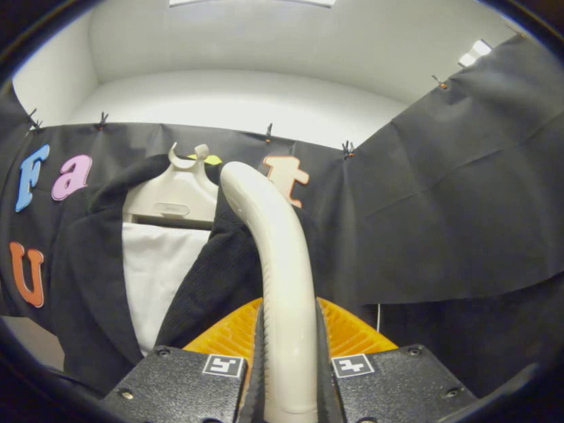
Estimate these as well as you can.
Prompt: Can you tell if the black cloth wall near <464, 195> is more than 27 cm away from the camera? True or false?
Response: true

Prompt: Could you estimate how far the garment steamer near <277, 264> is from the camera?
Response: about 11.8 cm

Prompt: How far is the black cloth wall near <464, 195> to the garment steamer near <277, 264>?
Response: about 53.3 cm

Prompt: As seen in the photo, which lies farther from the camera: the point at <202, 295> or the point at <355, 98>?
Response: the point at <355, 98>

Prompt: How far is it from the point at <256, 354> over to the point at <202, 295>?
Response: about 12.1 cm

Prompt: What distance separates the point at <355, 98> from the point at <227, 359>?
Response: about 168.8 cm

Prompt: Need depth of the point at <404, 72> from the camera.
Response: about 104.8 cm

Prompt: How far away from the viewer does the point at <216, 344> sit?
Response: about 8.0 cm

